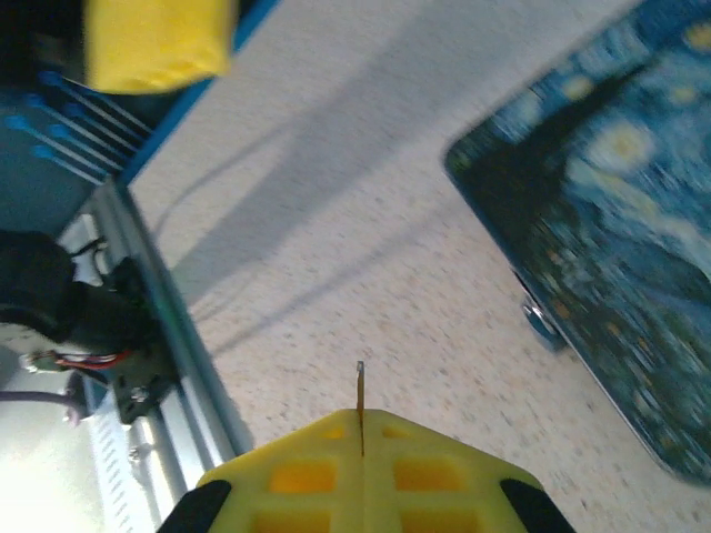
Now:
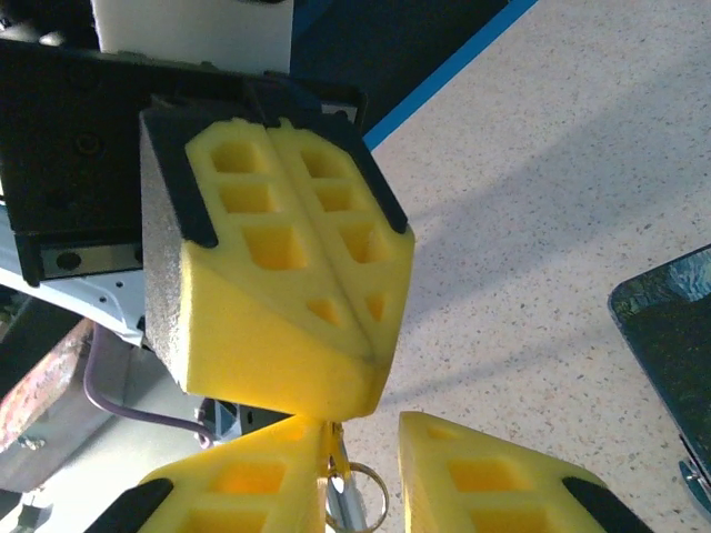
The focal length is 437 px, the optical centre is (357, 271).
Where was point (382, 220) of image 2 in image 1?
moved
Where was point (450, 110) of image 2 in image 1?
[292, 21]
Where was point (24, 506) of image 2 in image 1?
out of view
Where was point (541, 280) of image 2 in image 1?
[395, 172]
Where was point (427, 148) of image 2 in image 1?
[273, 64]
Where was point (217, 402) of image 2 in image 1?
[86, 376]
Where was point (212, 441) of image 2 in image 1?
[83, 416]
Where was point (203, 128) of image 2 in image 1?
moved
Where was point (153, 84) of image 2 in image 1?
moved
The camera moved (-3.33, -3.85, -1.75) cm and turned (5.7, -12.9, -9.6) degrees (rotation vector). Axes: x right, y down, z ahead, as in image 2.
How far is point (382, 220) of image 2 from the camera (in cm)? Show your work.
Same point in image 1: it moved, so can't triangulate
Depth ≈ 9.5 cm
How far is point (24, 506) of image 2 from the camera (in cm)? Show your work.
Same point in image 1: out of view, so can't triangulate
Depth ≈ 67.4 cm
